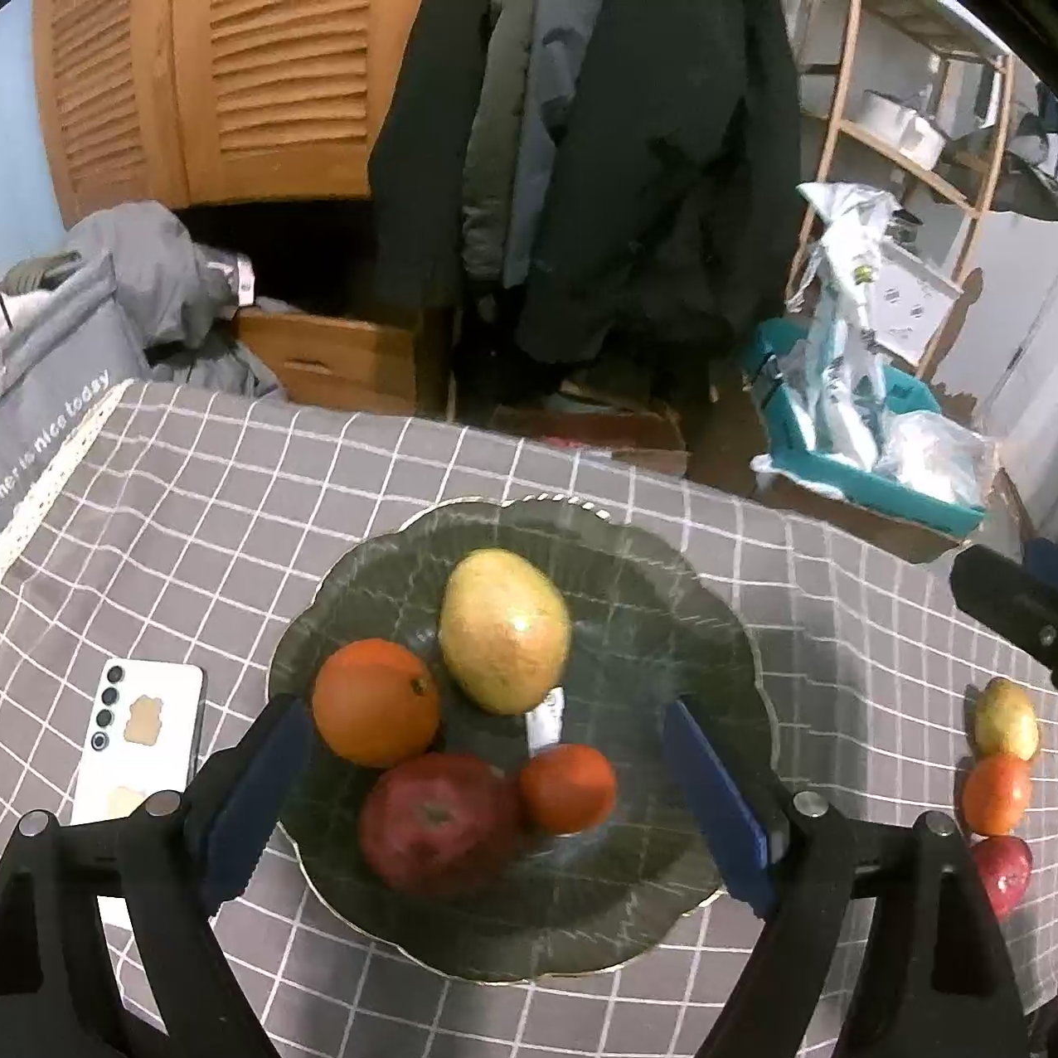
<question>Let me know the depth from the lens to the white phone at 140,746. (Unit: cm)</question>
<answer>21.9 centimeters</answer>
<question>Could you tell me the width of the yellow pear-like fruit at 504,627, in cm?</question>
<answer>6.2 centimeters</answer>
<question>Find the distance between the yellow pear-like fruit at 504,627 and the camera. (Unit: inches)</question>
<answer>8.8 inches</answer>
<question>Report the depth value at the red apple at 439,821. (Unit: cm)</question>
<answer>18.0 centimeters</answer>
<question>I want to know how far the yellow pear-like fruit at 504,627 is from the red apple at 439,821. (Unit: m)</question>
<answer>0.089 meters</answer>
